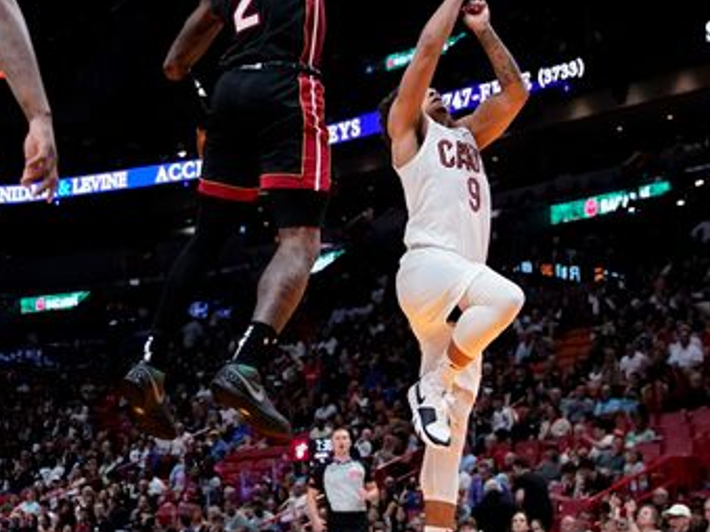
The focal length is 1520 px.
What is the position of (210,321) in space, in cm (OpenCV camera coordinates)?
(-297, 114, 3116)

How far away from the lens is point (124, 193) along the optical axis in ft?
109

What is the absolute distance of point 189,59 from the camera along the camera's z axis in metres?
6.08

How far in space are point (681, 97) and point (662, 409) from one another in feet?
24.5

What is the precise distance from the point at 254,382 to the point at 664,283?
1945cm

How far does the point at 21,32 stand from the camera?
392 cm

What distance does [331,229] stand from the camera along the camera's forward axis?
3141 centimetres

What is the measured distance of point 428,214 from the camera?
7.02 meters

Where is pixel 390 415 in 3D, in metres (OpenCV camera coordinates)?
(0.47, 2.03, 20.86)

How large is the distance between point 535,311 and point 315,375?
383 centimetres

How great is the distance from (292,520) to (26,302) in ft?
69.4

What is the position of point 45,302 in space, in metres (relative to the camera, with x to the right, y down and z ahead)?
(-7.23, 0.87, 35.02)

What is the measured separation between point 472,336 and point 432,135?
1.01 meters

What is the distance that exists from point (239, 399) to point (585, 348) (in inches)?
759

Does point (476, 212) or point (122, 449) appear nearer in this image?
point (476, 212)

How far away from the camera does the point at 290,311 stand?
563 cm

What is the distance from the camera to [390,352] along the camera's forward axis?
2498 centimetres

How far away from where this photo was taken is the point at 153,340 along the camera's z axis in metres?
5.64

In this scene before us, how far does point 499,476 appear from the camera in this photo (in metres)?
14.5
